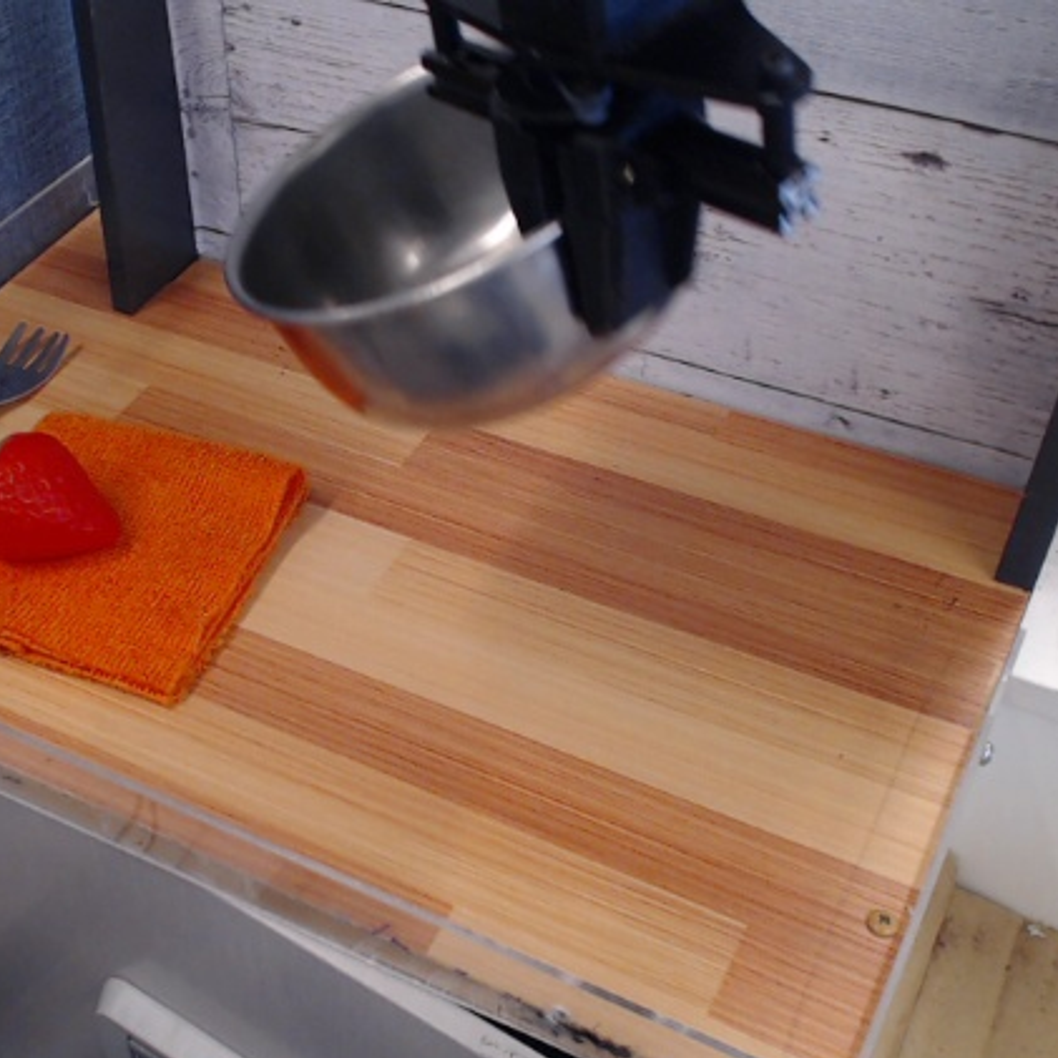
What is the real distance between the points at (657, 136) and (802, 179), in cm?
3.1
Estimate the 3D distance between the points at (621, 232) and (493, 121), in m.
0.037
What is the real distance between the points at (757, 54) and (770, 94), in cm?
1.4
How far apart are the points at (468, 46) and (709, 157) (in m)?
0.073
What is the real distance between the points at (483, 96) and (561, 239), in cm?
3.5
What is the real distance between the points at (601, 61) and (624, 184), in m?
0.024
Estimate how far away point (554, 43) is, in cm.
29.0
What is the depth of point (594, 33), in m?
0.281
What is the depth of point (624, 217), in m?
0.303
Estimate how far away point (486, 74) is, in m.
0.325
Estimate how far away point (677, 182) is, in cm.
29.8
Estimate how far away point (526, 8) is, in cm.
29.0
